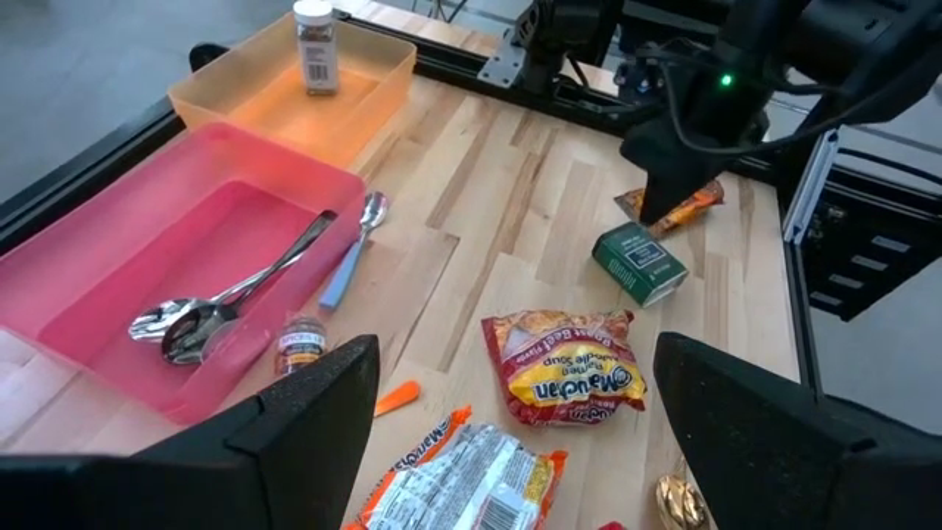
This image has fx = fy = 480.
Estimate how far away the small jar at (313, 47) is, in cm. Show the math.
True size ≈ 4.7 cm
Endpoints: (299, 49), (337, 44)
Size in pixels = √((337 − 299)² + (49 − 44)²) = 38 px
Depth = focal length × true size ÷ size in pixels = 480 × 4.7 ÷ 38 = 59.4 cm
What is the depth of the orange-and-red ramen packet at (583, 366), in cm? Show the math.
True size ≈ 11.4 cm
Endpoints: (496, 369), (636, 365)
Size in pixels = √((636 − 496)² + (369 − 365)²) = 140 px
Depth = focal length × true size ÷ size in pixels = 480 × 11.4 ÷ 140 = 39.1 cm
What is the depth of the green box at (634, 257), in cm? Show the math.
True size ≈ 8.8 cm
Endpoints: (608, 231), (669, 292)
Size in pixels = √((669 − 608)² + (292 − 231)²) = 86 px
Depth = focal length × true size ÷ size in pixels = 480 × 8.8 ÷ 86 = 49.1 cm
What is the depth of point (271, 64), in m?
0.635
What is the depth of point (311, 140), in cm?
58.2
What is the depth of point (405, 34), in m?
0.748
